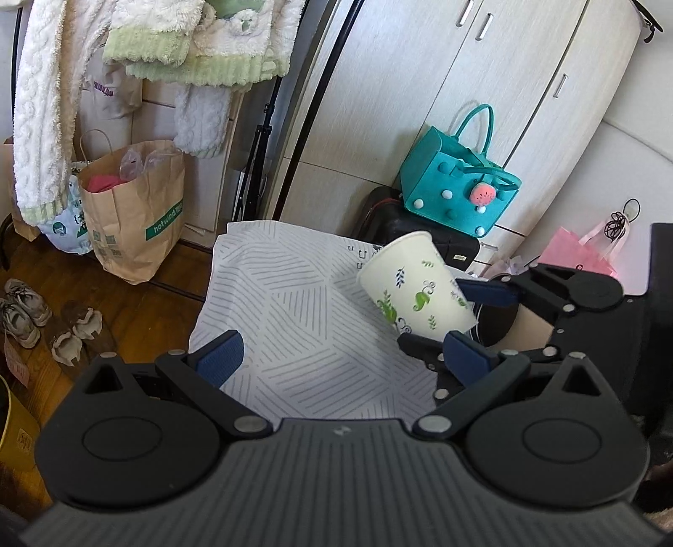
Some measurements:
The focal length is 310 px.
Query: Please report the distance between the lens and the cup at (x=414, y=290). Measure in metres. Round it. Return JSON.
Result: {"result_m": 0.22}
Query: Which one is closer up, the paper bag at (x=134, y=210) or the brown cardboard tube at (x=530, y=326)? Return JSON.
Result: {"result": "brown cardboard tube"}
Query: I want to know how far the paper bag at (x=134, y=210) is from the cup at (x=414, y=290). Measure in metres. Round it. Return JSON.
Result: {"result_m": 0.73}
Query: What depth would a depth sensor at the camera report for the teal bag at (x=459, y=193) (metres)? Round it. Return JSON.
Result: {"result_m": 0.77}
